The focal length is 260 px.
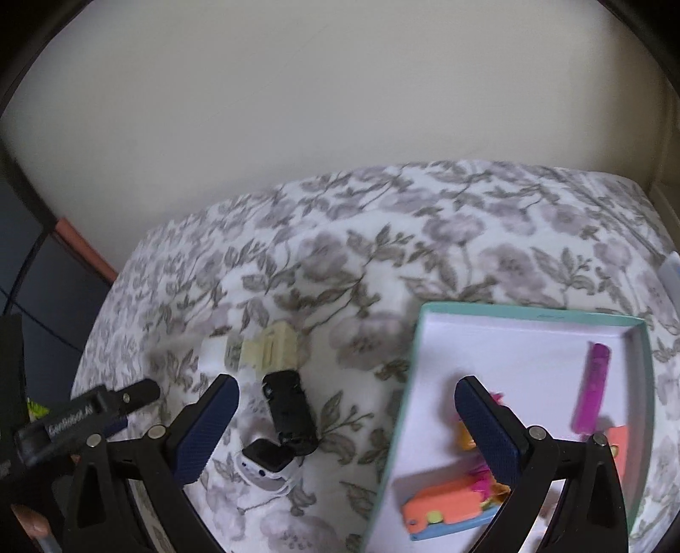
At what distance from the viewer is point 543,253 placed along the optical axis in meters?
0.21

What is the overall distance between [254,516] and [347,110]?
0.51 metres

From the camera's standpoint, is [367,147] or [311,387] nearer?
[311,387]

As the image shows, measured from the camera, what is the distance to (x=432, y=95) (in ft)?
0.88

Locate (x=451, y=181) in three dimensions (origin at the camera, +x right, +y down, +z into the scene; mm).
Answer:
(145, -161, 308)

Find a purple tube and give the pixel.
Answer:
(593, 386)

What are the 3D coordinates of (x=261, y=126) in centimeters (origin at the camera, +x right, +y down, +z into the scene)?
(-14.3, -29.7, 36.1)

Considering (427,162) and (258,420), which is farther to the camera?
(427,162)

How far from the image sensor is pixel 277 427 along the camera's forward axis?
0.18 m

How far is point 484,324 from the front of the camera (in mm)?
196

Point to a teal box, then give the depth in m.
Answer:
(531, 313), 0.168 m

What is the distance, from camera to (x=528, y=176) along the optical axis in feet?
0.89

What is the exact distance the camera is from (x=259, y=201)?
1.438 feet

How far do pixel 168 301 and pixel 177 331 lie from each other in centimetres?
8.7

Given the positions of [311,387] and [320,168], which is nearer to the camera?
[311,387]

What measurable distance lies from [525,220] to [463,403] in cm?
25.4

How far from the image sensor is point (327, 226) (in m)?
0.32

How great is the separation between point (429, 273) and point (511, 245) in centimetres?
9.9

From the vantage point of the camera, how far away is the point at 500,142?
0.943 feet
